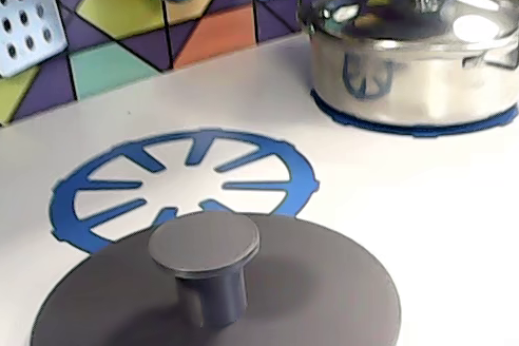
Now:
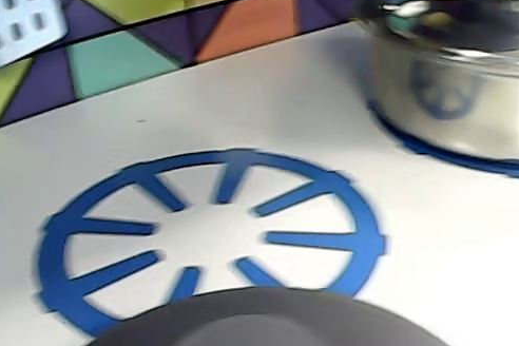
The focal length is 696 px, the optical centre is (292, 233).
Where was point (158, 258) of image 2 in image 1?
[143, 203]
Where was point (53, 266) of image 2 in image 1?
[63, 211]
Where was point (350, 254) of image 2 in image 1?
[285, 193]
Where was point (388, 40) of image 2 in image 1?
[324, 39]
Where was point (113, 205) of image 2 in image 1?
[108, 170]
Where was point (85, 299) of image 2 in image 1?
[92, 230]
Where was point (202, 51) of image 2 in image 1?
[177, 58]
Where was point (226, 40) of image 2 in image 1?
[197, 49]
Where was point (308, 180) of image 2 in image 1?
[257, 147]
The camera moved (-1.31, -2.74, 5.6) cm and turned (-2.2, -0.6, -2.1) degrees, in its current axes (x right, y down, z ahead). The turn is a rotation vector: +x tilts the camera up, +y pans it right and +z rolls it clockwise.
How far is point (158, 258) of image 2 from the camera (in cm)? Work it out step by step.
Same point in image 1: (143, 203)
Lens distortion: small
Without the rotation = (143, 203) rotated by (2.2, 0.6, 2.1) degrees = (152, 171)
Shift in y = 171 − 258 = -87 px
Pixels from centre = 171 − 233 = -62 px
Depth = (focal length × move down − pixels from centre × move ahead) ÷ shift = (696 × (-2.74) − (-62) × 5.6) ÷ (-87) = (-1907.04 − (-347.2)) ÷ (-87) = -1559.84 ÷ (-87) = 17.9 cm
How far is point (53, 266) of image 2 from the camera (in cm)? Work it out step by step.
Same point in image 1: (63, 211)
Lens distortion: small
Without the rotation = (63, 211) rotated by (2.2, 0.6, 2.1) degrees = (72, 176)
Shift in y = 176 − 266 = -90 px
Pixels from centre = 176 − 233 = -57 px
Depth = (focal length × move down − pixels from centre × move ahead) ÷ shift = (696 × (-2.74) − (-57) × 5.6) ÷ (-90) = (-1907.04 − (-319.2)) ÷ (-90) = -1587.84 ÷ (-90) = 17.6 cm
